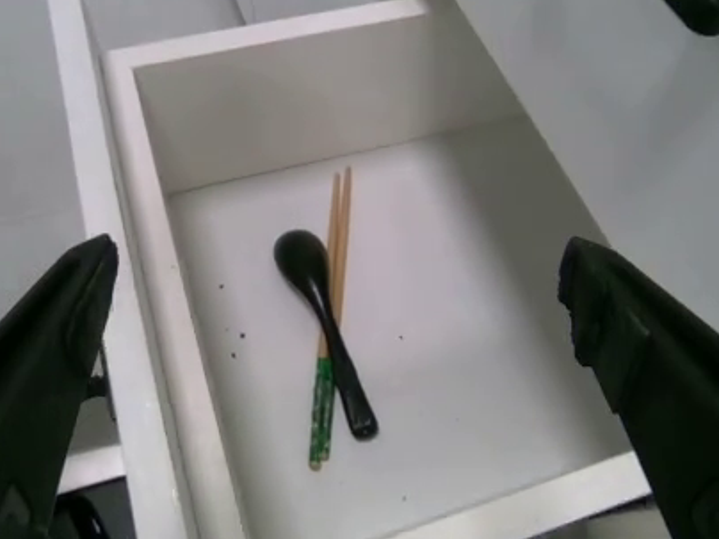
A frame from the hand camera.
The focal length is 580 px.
Operator: the surface at (168, 418) or the surface at (235, 260) nearer to camera
Robot: surface at (168, 418)
Operator: From the camera, how far is the surface at (472, 253), in mm? Digits only.
Robot: 449
Operator: What distance separates the surface at (59, 331) from the camera, in mm? Digits only.
Robot: 90
Operator: The surface at (168, 436) and the surface at (216, 239): distance, in mm? Digits only.
Robot: 255
Operator: What's the as-the-crow-flies distance from the surface at (323, 137) to the surface at (472, 253), in mm? Digits only.
Robot: 145
Operator: How far does the surface at (323, 137) lie from the point of view of this shot, in mm? Digits only.
Robot: 454
